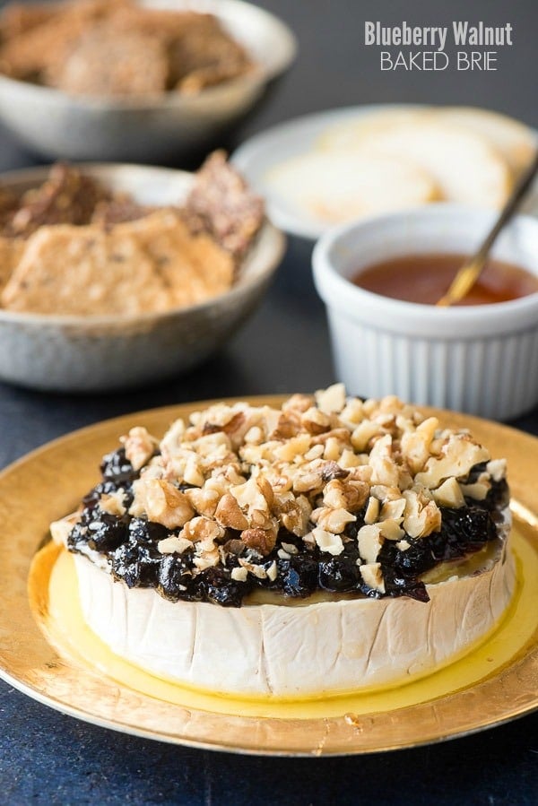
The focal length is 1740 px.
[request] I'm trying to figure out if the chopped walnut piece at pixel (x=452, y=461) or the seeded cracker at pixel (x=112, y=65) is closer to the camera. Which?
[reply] The chopped walnut piece
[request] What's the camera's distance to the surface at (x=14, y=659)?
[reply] 42.4 centimetres
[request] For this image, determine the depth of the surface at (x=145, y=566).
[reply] 42.1 centimetres
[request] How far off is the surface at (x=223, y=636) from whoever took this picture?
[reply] 42.1 centimetres
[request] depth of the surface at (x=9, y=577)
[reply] 46.1 centimetres
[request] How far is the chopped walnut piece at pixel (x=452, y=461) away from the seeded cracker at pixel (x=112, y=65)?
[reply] 35.6 centimetres
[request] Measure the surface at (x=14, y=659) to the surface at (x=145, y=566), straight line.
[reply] 4.0 centimetres
